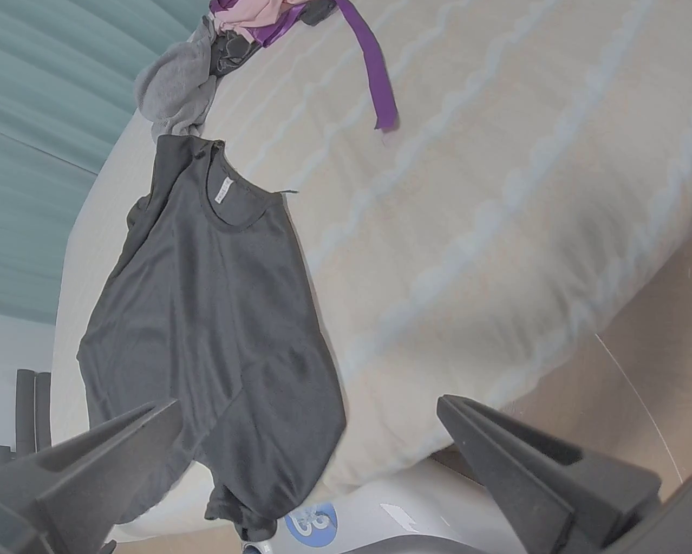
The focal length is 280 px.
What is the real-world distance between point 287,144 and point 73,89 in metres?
1.62

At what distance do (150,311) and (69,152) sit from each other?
1.63m

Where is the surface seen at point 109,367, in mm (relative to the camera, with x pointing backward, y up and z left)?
(-363, -162, 398)

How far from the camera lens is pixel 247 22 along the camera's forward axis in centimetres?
34.2

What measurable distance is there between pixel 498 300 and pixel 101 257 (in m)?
0.79

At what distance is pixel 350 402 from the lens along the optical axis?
17.3 centimetres

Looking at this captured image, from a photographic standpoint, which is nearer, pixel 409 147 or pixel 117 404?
pixel 409 147

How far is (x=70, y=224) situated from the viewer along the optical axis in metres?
1.28

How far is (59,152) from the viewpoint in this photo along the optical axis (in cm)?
96.8

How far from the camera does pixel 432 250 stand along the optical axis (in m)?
0.17

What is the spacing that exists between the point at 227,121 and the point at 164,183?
0.440 feet

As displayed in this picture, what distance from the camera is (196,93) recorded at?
388 mm

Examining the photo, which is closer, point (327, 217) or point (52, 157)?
point (327, 217)

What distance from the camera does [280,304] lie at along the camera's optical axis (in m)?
0.21

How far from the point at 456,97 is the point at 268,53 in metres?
0.34

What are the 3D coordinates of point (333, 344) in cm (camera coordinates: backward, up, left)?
(-18.6, -4.5, 0.8)

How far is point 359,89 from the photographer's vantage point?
9.11 inches

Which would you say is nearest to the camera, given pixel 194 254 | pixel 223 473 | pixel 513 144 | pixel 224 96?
pixel 513 144

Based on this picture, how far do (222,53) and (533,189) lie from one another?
0.54 metres

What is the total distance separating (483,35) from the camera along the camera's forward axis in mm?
178

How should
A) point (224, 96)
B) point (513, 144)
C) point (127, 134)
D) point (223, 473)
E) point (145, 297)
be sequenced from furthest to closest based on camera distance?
1. point (127, 134)
2. point (224, 96)
3. point (145, 297)
4. point (223, 473)
5. point (513, 144)

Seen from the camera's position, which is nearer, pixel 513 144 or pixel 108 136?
pixel 513 144

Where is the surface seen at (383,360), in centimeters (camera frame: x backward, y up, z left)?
(-17.0, -5.1, -2.3)
